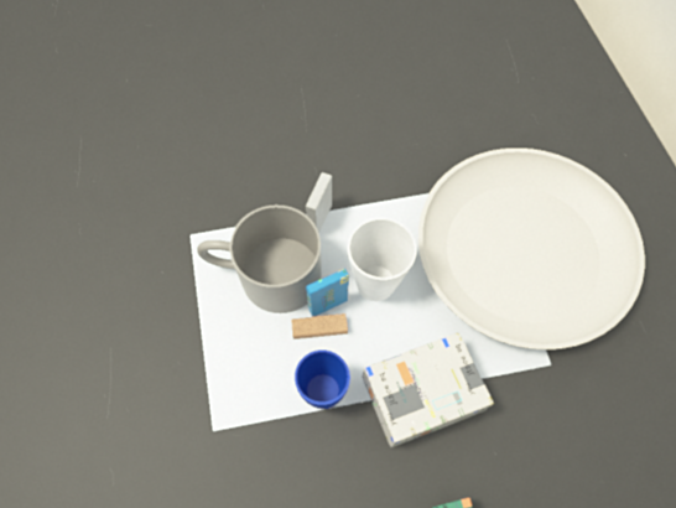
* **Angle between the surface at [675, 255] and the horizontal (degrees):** 0°
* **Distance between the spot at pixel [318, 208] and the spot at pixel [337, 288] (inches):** 3.4 inches
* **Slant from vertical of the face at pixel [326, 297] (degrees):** 0°
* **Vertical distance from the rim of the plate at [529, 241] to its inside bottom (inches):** 0.9 inches
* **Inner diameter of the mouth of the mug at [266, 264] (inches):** 3.1 inches
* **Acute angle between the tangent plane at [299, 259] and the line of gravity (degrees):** 90°
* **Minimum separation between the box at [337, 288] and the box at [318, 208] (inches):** 2.8 inches
